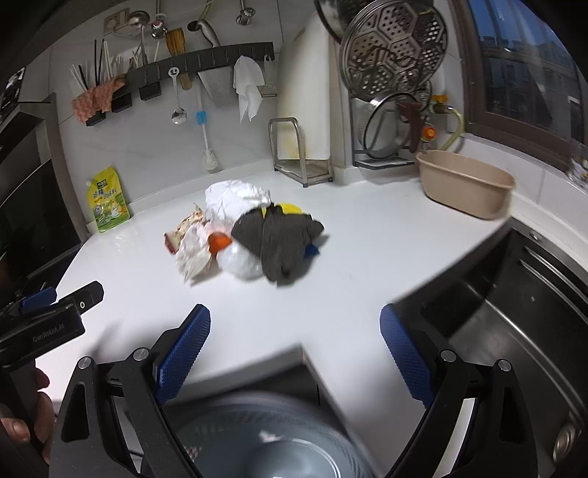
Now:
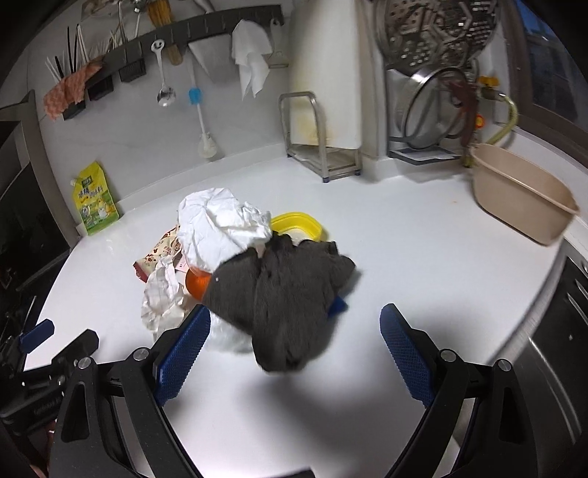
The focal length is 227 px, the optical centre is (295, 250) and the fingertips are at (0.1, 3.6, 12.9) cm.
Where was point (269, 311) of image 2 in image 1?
[271, 237]
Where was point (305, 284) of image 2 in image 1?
[291, 228]
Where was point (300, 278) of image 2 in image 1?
[288, 226]
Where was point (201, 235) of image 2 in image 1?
[228, 201]
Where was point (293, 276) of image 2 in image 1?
[284, 224]
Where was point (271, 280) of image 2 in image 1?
[271, 224]
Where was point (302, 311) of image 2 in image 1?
[290, 241]
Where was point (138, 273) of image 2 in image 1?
[166, 242]
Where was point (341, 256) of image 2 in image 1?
[314, 220]
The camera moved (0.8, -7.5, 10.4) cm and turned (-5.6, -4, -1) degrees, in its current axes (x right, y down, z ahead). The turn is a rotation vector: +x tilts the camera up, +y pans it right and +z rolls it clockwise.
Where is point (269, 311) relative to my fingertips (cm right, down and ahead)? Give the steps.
Same point in image 1: (271, 237)
Lens distortion: small
Without the rotation = (271, 237) rotated by (5.6, 4, 1) degrees = (287, 214)
Shift in y = 214 - 311 = -97 px
Pixels from centre = 214 - 250 = -36 px
Depth = (focal length * move down - pixels from centre * move ahead) / shift = (227 * (-7.5) - (-36) * 10.4) / (-97) = (-1702.5 - (-374.4)) / (-97) = -1328.1 / (-97) = 13.7 cm
Right of the camera = (x - centre x) * depth / focal length = (269 - 295) * 13.7 / 227 = -1.6 cm
Down from the camera = (y - centre y) * depth / focal length = (311 - 250) * 13.7 / 227 = 3.7 cm
Offset = (right, down, depth) - fingertips = (-1.6, 3.7, 13.7) - (0.1, 3.6, 12.9) = (-1.7, 0.1, 0.8) cm
Between the fingers? maybe
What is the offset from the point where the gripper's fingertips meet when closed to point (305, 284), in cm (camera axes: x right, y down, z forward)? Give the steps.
Same point in image 1: (291, 228)
Lens distortion: small
Without the rotation = (291, 228) rotated by (5.6, 4, 1) degrees = (308, 205)
Shift in y = 205 - 284 = -79 px
Pixels from centre = 205 - 250 = -45 px
Depth = (focal length * move down - pixels from centre * move ahead) / shift = (227 * (-7.5) - (-45) * 10.4) / (-79) = (-1702.5 - (-468)) / (-79) = -1234.5 / (-79) = 15.6 cm
Right of the camera = (x - centre x) * depth / focal length = (305 - 295) * 15.6 / 227 = 0.7 cm
Down from the camera = (y - centre y) * depth / focal length = (284 - 250) * 15.6 / 227 = 2.3 cm
Offset = (right, down, depth) - fingertips = (0.7, 2.3, 15.6) - (0.1, 3.6, 12.9) = (0.6, -1.3, 2.7) cm
Between the fingers? no
